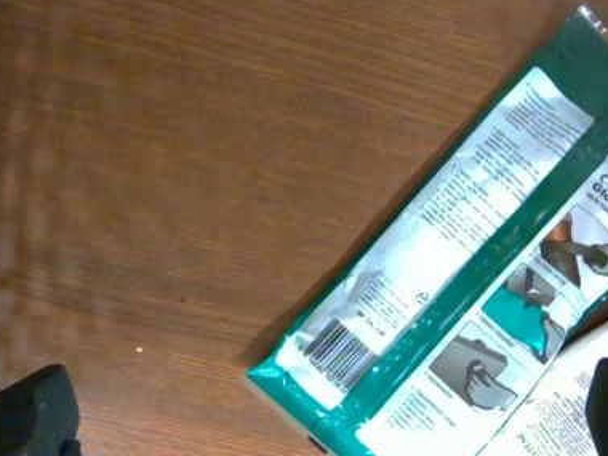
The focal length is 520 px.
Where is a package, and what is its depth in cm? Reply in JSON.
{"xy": [588, 164], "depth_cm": 31.9}
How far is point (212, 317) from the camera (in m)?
0.327
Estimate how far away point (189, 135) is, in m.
0.321
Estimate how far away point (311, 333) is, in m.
0.322
